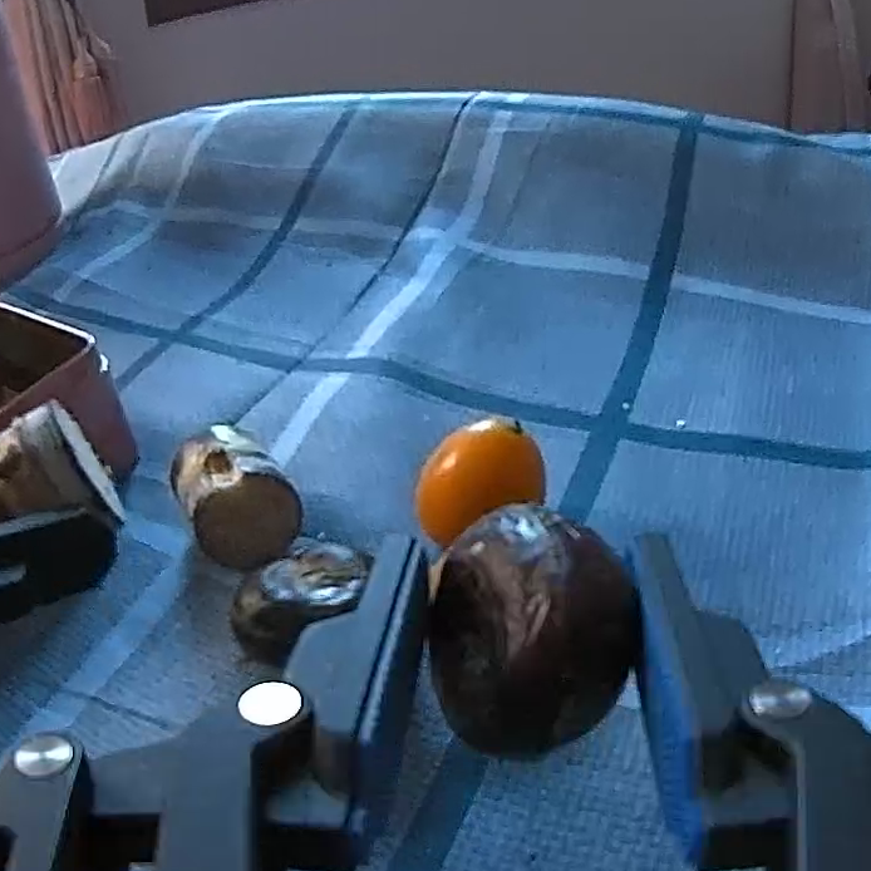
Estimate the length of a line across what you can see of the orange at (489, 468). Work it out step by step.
Real size ≈ 3.7 cm
Opposite edges: (416, 504), (538, 446)
Size in pixels = √((538 - 416)² + (504 - 446)²) = 135 px
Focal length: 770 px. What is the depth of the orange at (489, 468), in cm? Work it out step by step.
Distance = focal length × real size / size in pixels = 770 × 3.7 / 135 = 21.1 cm
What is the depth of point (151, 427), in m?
0.272
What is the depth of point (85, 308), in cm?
36.3
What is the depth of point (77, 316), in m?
0.357
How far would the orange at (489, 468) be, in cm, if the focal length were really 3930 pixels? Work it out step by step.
Distance = focal length × real size / size in pixels = 3930 × 3.7 / 135 = 107.7 cm
